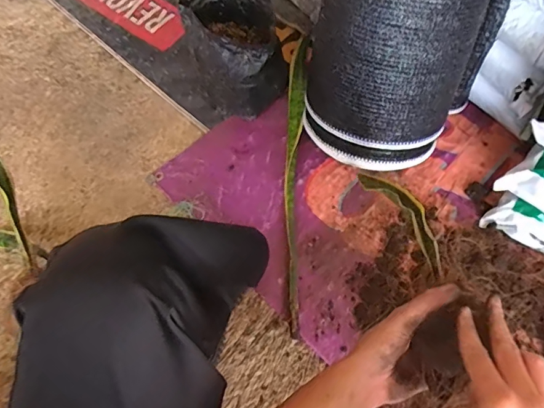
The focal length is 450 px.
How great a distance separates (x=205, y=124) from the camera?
3.090ft

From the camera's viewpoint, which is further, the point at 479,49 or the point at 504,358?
the point at 479,49

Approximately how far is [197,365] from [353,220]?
1.656 ft

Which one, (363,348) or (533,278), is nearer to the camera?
(363,348)

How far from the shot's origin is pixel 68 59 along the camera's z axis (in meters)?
1.037

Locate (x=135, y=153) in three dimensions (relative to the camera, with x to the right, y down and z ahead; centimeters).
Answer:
(-27.3, -10.4, 91.4)

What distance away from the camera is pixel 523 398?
0.924 feet

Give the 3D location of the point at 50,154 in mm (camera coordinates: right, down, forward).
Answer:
(-450, -105, 938)

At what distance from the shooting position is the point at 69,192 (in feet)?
2.896

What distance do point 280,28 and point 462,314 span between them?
852 millimetres

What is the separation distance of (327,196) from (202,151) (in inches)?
10.61

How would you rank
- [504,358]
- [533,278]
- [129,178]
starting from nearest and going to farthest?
[504,358] → [533,278] → [129,178]

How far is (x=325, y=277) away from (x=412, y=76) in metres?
0.362

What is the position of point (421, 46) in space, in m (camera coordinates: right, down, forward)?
(0.216, -0.226, 0.619)

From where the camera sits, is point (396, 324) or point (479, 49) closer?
point (396, 324)

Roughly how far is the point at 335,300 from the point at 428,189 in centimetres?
28.3

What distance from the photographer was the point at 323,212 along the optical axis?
32.64 inches

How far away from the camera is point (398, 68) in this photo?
64.3 cm

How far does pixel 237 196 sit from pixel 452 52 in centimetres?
44.8

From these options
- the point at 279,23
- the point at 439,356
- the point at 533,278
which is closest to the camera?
the point at 439,356

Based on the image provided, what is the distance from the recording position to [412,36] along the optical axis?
609mm

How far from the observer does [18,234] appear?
0.834m

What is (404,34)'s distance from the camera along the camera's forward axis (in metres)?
0.609
